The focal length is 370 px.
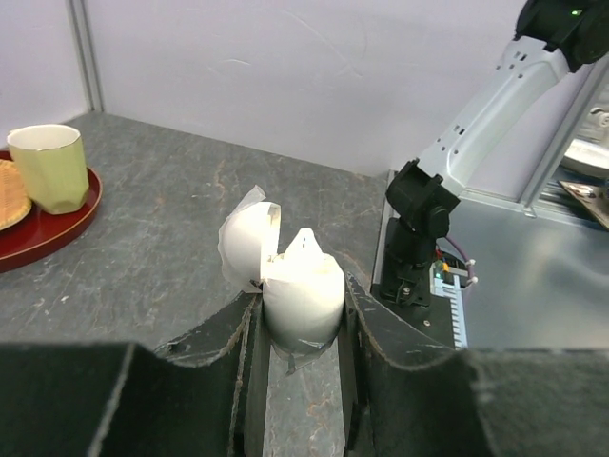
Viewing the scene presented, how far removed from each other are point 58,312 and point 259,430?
1.385ft

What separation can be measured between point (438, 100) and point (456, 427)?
77.9 cm

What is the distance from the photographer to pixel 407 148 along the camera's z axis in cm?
79.2

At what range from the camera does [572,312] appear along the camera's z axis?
1.772 feet

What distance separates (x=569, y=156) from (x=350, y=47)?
2.057 ft

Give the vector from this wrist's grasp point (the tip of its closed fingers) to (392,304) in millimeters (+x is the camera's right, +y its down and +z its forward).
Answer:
(112, 80, 350)

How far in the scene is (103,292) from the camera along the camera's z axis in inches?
17.71

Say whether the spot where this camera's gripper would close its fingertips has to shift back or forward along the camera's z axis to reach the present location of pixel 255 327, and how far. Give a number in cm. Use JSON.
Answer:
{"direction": "back", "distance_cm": 5.7}

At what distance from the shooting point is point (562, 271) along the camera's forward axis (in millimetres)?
619

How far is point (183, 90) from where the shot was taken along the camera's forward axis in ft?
2.748

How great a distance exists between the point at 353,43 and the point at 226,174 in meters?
0.348

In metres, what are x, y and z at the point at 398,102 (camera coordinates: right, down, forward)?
(0.177, -0.257, 0.746)

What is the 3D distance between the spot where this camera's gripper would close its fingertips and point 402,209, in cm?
37.1

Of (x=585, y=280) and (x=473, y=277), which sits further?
(x=585, y=280)

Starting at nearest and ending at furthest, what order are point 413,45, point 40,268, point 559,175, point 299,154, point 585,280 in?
point 40,268, point 585,280, point 413,45, point 299,154, point 559,175

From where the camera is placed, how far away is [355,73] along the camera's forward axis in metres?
0.735

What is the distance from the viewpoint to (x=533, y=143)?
28.69 inches

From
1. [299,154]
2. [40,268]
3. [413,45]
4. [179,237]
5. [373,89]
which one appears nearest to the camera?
[40,268]

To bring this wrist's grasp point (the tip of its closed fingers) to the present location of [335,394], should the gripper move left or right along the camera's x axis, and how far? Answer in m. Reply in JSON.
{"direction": "right", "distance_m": 0.028}

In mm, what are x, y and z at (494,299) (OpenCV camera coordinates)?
(268, 100, 539)

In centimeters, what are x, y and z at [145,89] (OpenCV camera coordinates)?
(-38.2, -32.7, 85.7)

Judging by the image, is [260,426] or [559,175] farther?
[559,175]

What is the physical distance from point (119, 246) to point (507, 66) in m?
0.547

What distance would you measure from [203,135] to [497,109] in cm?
65.9

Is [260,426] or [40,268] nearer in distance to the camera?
[260,426]

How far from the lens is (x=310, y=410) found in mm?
371

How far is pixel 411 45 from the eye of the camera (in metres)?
0.686
